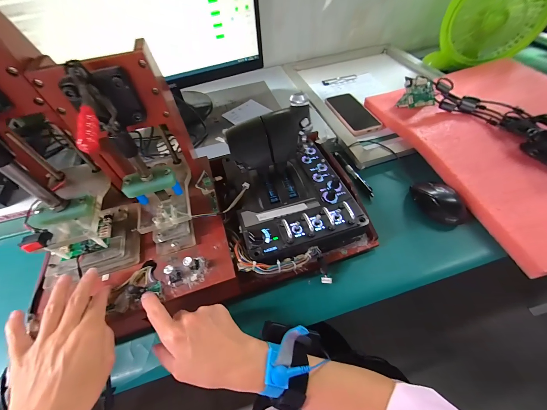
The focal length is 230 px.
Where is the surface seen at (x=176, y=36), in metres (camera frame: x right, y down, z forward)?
(-0.216, -0.375, 0.512)

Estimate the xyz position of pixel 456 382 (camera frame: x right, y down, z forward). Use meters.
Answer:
(0.872, 0.844, 1.094)

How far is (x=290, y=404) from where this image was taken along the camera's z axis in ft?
0.746

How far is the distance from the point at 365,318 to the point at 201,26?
59.19 inches

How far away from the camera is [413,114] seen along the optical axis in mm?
530

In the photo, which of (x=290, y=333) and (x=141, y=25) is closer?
(x=290, y=333)

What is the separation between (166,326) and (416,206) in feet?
1.413

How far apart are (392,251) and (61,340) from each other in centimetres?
43.4

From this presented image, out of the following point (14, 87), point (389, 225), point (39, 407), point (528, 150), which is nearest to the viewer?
point (39, 407)

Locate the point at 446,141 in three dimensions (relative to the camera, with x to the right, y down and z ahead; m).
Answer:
(0.346, -0.127, 0.461)

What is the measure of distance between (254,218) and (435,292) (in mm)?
1049

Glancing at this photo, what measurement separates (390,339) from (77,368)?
1.462 metres

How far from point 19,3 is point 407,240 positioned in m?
0.772

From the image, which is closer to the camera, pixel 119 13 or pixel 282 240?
pixel 282 240

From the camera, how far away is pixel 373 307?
1279 mm

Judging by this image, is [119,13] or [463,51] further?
[463,51]

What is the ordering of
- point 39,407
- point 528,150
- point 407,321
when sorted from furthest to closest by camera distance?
point 407,321, point 528,150, point 39,407

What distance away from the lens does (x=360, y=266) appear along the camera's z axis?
1.244 ft

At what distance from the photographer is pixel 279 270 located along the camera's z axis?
0.312 meters

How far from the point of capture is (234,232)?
0.358 m

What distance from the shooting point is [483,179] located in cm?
41.3

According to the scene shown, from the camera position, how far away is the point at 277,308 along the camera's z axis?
1.109ft

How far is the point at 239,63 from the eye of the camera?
608 millimetres
